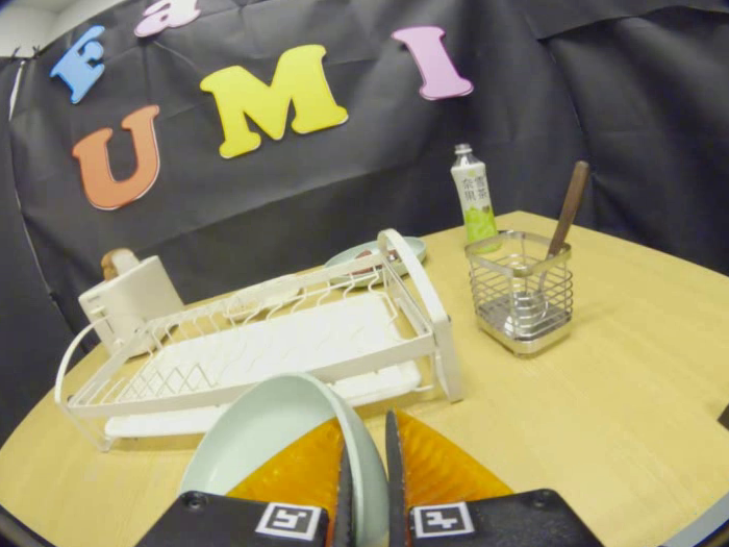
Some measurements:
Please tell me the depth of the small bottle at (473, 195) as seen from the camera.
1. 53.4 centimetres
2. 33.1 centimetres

1. 53.4 centimetres

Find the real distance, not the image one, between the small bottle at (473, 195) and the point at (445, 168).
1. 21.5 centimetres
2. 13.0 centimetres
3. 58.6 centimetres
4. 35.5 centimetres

4. 35.5 centimetres

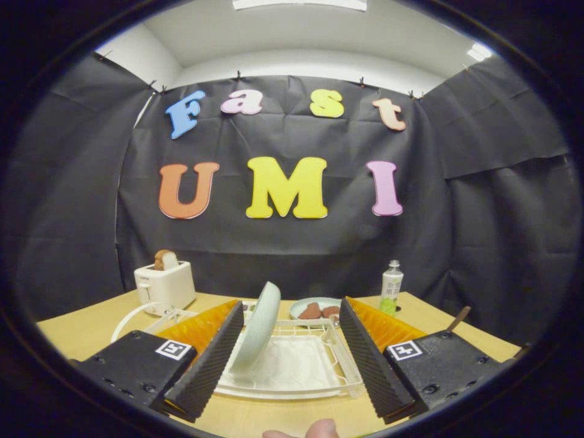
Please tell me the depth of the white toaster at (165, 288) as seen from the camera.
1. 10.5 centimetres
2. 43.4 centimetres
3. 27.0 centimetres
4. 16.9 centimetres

2. 43.4 centimetres

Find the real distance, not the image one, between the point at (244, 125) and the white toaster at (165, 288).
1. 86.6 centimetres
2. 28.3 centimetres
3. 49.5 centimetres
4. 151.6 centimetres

1. 86.6 centimetres

